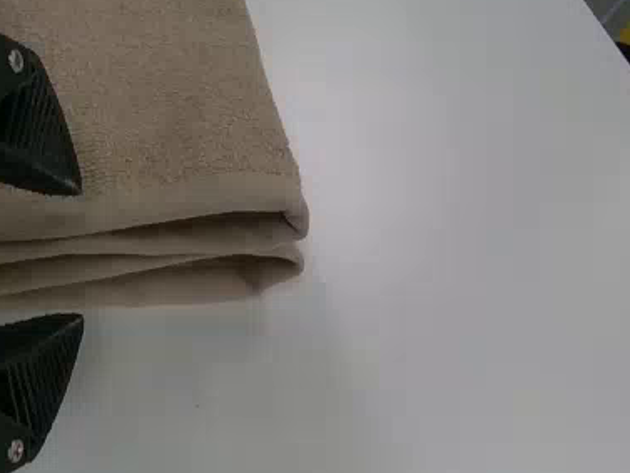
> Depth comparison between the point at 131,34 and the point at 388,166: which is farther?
point at 388,166
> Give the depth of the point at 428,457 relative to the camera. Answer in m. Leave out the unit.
0.254
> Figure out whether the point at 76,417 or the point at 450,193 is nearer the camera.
point at 76,417
